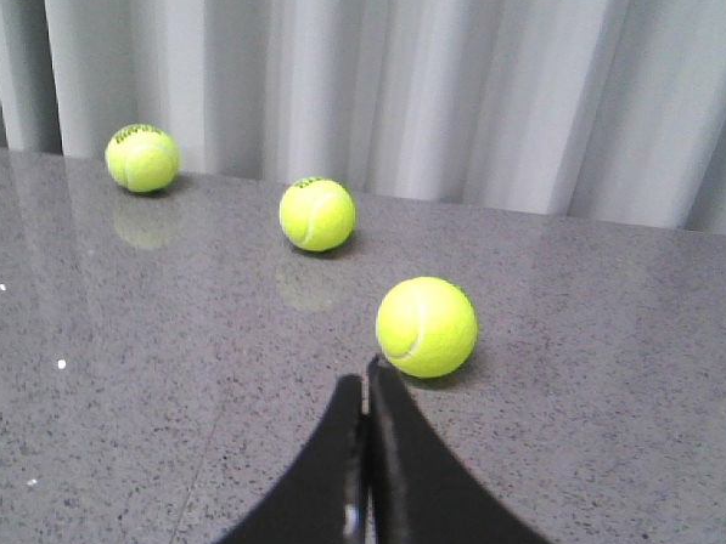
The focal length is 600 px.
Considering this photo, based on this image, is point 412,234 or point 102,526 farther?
point 412,234

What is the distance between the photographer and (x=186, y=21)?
0.600 m

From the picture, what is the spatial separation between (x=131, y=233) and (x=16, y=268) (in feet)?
0.326

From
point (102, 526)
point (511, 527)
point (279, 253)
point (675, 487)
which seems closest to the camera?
point (511, 527)

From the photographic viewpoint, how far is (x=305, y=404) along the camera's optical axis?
0.374 metres

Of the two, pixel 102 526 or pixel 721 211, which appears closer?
pixel 102 526

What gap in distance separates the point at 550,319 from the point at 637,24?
0.344 metres

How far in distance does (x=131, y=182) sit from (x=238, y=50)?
180 millimetres

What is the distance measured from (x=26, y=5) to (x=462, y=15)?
1.478 ft

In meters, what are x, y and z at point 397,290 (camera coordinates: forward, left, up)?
(0.399, -0.023, -0.012)

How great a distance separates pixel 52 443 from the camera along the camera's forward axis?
32.8cm

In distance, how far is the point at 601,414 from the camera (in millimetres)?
398

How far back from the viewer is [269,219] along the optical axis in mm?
597

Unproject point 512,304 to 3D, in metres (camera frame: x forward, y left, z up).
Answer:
(0.506, -0.126, -0.027)

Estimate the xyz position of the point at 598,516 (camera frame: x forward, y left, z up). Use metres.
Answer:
(0.327, -0.125, -0.130)

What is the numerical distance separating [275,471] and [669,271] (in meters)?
0.449

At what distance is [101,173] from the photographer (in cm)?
64.8

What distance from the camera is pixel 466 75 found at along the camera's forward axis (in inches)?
24.77

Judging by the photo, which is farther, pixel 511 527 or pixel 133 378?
pixel 133 378

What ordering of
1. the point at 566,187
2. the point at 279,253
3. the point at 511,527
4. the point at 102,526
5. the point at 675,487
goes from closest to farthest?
the point at 511,527 < the point at 102,526 < the point at 675,487 < the point at 279,253 < the point at 566,187

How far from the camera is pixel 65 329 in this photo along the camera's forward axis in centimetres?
41.3

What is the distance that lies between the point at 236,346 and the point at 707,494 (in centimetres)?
30.0

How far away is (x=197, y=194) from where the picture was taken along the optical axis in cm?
62.9
